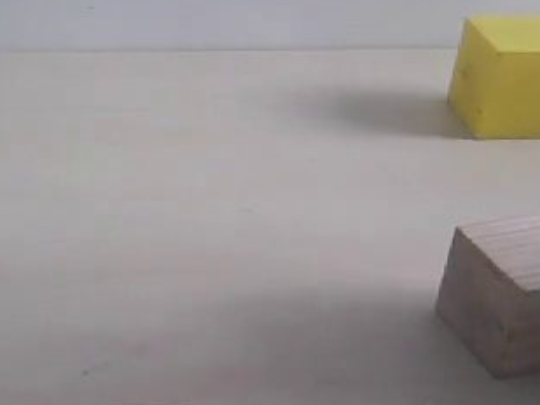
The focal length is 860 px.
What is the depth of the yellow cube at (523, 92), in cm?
54.0
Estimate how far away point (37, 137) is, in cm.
55.2
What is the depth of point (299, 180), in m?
0.510
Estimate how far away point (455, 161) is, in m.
0.529
